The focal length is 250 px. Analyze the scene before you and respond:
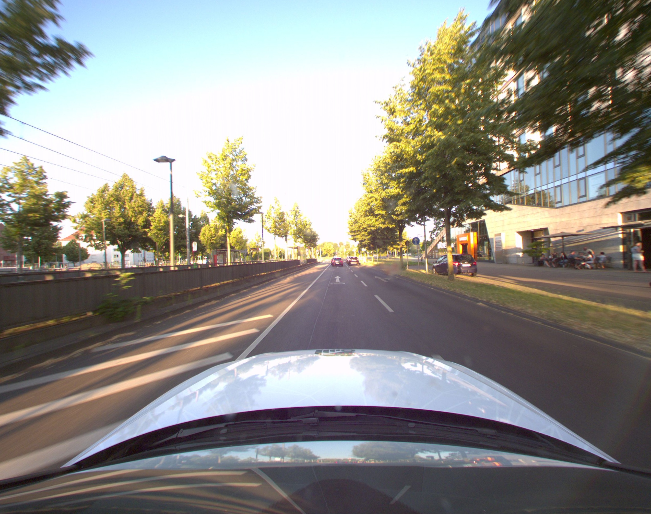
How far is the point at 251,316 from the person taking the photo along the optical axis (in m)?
6.64

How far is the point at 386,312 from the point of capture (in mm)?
6788

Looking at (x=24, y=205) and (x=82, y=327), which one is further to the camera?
(x=24, y=205)

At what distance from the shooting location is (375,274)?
815 inches

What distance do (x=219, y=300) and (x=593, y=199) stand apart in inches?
1021

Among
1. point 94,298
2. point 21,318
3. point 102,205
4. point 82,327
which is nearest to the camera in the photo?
point 21,318

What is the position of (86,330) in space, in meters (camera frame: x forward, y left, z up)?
(5.18, 4.85, -1.47)

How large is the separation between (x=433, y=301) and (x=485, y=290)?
2.46m

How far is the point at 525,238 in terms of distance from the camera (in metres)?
25.5

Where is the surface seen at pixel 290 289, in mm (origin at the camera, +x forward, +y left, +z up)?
(12129, 1705, -1555)

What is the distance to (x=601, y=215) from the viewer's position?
1719 cm

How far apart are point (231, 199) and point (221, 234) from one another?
23122mm

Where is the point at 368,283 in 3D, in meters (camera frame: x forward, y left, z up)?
(14.42, -2.55, -1.50)

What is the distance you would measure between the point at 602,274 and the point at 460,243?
23.7m

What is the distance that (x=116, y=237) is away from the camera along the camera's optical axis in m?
33.0

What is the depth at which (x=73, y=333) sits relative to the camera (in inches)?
194

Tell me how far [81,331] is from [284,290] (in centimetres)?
739

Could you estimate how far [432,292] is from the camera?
10263 mm

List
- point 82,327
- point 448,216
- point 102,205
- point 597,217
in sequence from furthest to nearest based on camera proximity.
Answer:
point 102,205
point 597,217
point 448,216
point 82,327

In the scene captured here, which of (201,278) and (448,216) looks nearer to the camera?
(201,278)

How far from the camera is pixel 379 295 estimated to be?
9572mm

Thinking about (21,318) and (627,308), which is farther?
(627,308)

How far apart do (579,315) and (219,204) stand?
13774 millimetres
